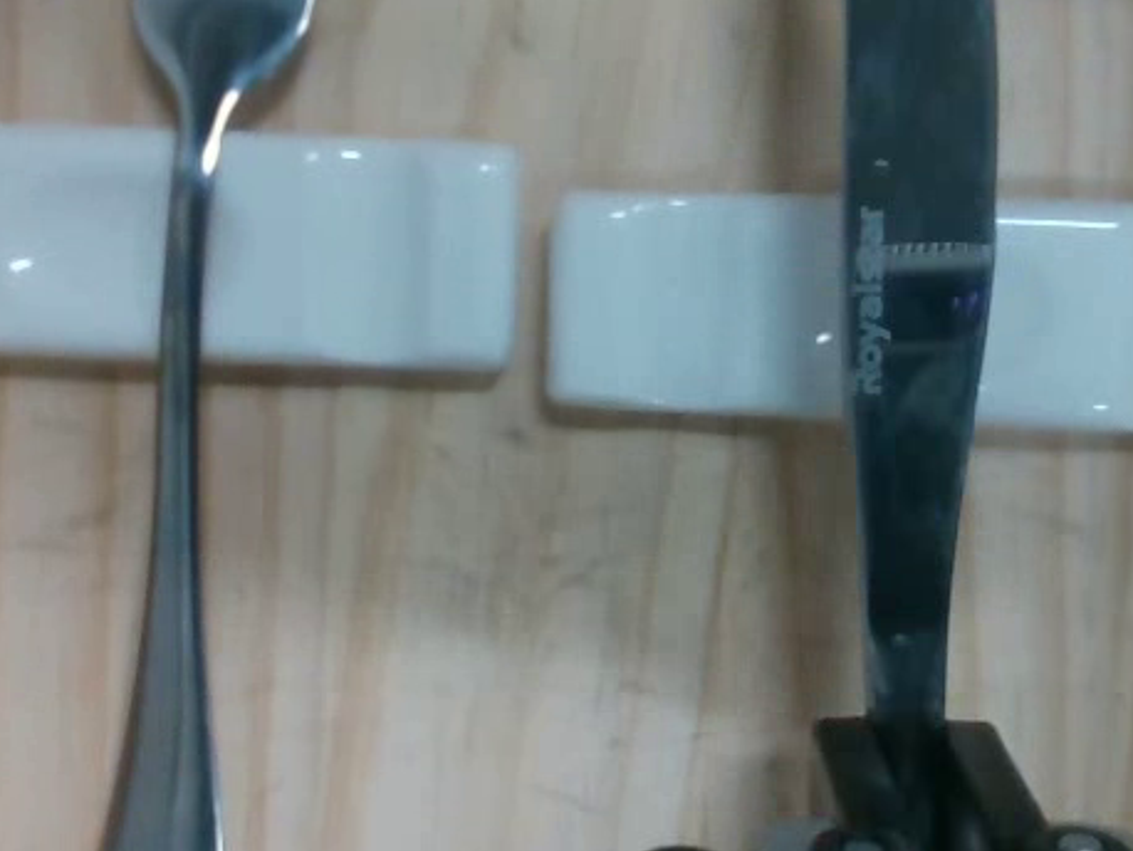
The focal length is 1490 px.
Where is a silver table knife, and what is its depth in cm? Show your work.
Pixel: (916, 337)
Edge pixels: (847, 331), (985, 331)
Span in the image = 985 - 847 = 138 px
Actual span ≈ 1.6 cm
Depth = focal length * actual span / span in the image = 1490 * 1.6 / 138 = 17.3 cm
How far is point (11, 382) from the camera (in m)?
0.239
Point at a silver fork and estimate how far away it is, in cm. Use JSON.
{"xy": [174, 436], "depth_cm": 23.7}
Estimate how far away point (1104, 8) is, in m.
0.231
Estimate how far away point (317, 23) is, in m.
0.231
